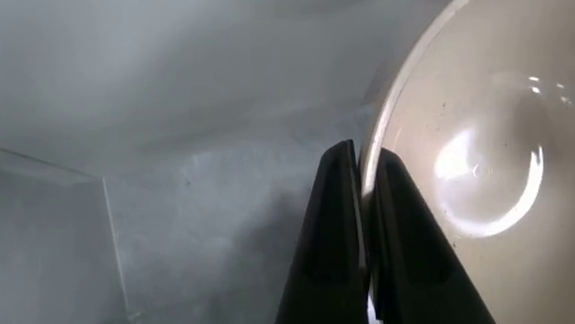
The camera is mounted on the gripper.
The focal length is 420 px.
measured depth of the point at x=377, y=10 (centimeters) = 32
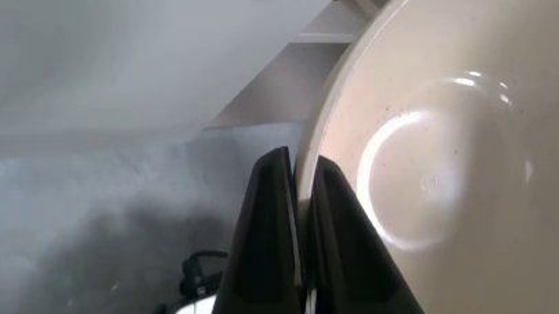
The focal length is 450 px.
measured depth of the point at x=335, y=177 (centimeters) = 11
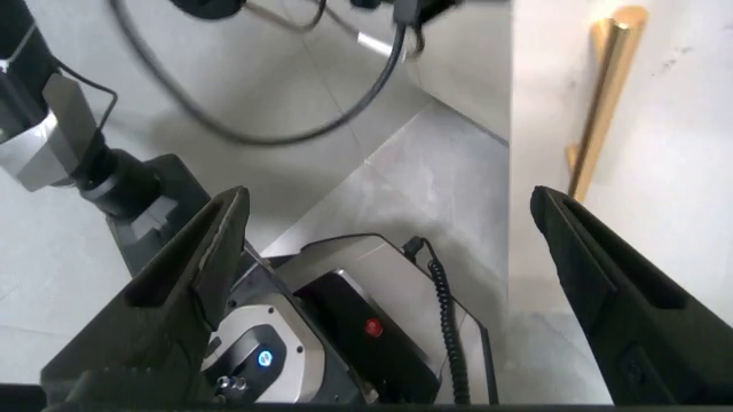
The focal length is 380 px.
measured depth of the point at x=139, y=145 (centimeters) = 65
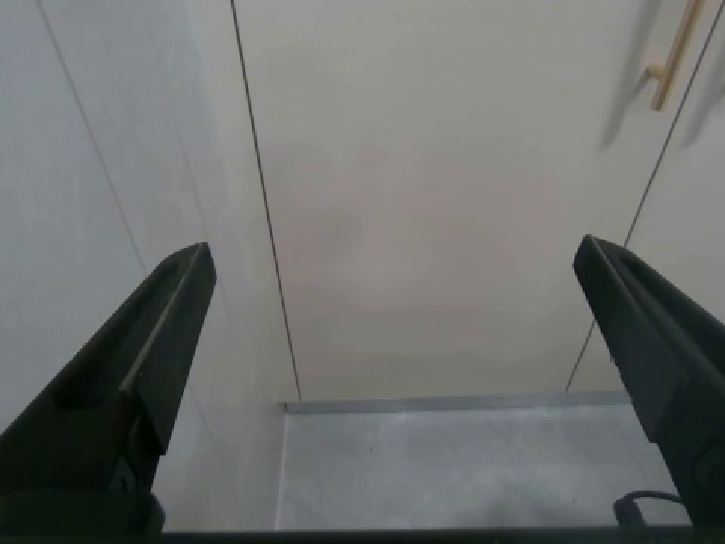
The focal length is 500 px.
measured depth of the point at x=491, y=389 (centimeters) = 73
